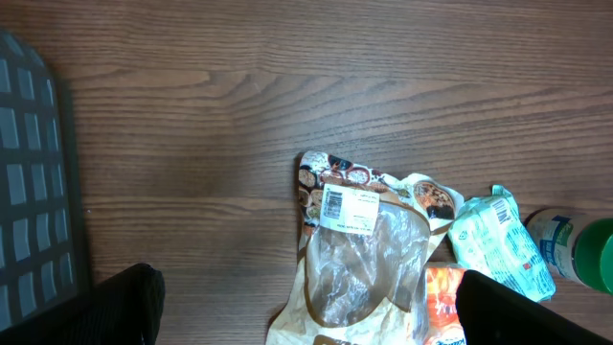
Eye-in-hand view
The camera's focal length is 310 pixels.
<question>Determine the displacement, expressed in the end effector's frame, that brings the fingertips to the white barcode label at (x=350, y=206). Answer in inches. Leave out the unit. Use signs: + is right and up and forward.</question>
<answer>(1.4, -2.8, 6.3)</answer>
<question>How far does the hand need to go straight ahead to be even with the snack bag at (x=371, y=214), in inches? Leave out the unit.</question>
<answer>6.2</answer>
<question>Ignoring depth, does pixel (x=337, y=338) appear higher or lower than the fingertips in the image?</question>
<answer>Lower</answer>
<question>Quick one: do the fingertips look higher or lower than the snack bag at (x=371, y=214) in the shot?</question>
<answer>Lower</answer>
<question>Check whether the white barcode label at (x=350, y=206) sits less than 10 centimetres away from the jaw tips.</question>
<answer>No</answer>
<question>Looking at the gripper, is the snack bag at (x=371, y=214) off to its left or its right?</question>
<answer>right</answer>
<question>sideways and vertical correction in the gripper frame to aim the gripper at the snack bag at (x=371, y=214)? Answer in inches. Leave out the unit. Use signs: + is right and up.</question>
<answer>(2.2, -3.1)</answer>
